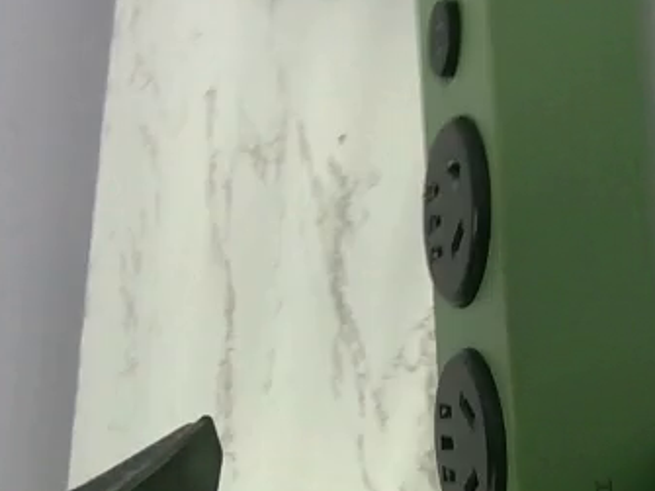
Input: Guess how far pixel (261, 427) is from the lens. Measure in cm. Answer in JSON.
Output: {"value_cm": 30.6}
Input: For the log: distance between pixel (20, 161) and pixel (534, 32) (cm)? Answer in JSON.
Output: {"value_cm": 51.1}
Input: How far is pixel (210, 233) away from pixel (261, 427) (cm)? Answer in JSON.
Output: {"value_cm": 10.1}
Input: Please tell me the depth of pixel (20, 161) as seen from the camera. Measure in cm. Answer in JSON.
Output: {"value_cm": 58.0}
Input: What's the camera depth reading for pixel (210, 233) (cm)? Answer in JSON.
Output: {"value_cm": 36.5}
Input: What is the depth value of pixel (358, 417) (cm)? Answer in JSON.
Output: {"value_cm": 24.2}
